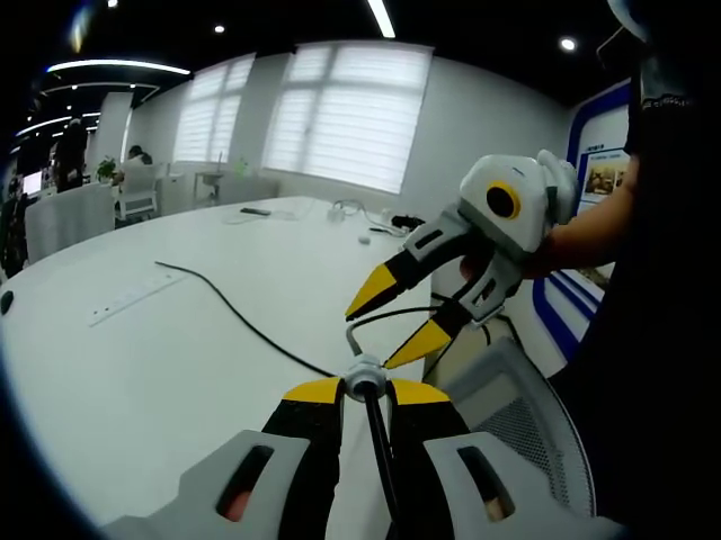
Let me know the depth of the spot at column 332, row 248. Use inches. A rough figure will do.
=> 36 in
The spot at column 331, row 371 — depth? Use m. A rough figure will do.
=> 0.36 m
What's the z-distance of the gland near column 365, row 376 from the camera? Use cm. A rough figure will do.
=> 11 cm
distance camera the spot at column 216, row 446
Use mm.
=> 183 mm
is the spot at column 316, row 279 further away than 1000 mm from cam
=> No
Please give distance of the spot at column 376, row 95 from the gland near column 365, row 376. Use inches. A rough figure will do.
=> 109 in
